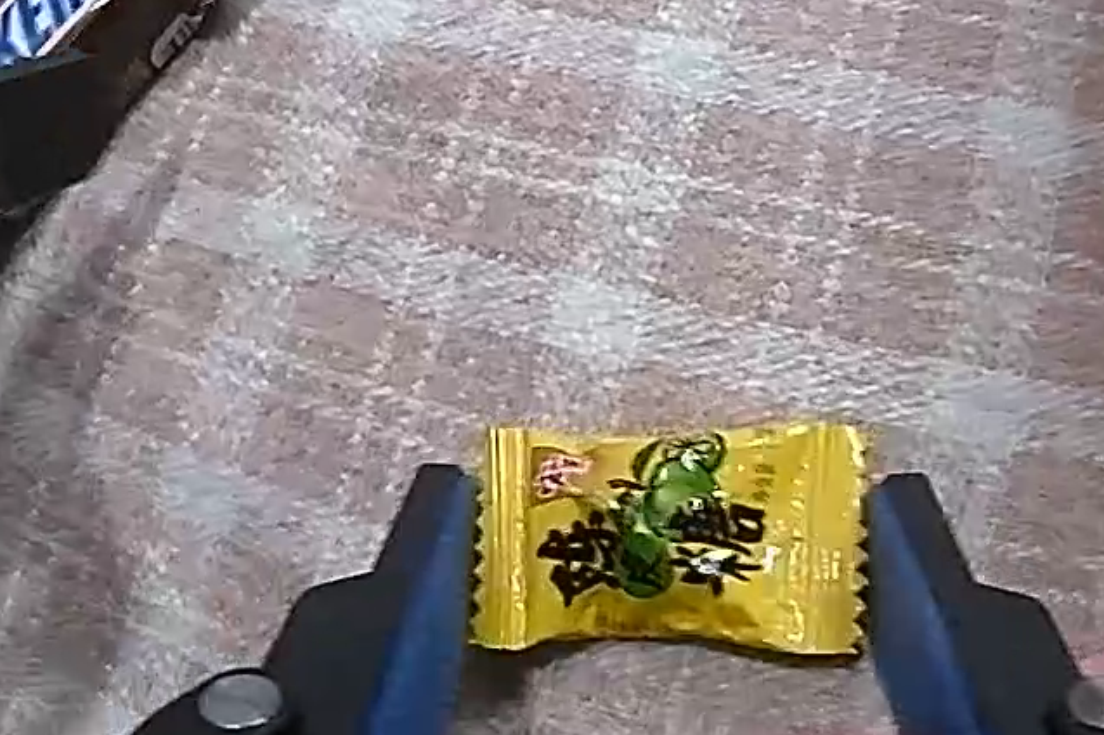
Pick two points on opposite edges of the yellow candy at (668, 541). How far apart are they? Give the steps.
Actual size ≈ 2.5 cm
Opposite edges: (666, 640), (672, 432)
Apparent size = sqrt((672 - 666)^2 + (640 - 432)^2) = 208 px
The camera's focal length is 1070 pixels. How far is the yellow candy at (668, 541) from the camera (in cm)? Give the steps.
Distance = focal length * actual size / apparent size = 1070 * 2.5 / 208 = 12.9 cm
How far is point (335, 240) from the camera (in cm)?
14.6
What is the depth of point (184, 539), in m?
0.132
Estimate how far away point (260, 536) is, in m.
0.131
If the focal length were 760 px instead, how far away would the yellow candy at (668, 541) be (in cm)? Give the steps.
Distance = focal length * actual size / apparent size = 760 * 2.5 / 208 = 9.1 cm
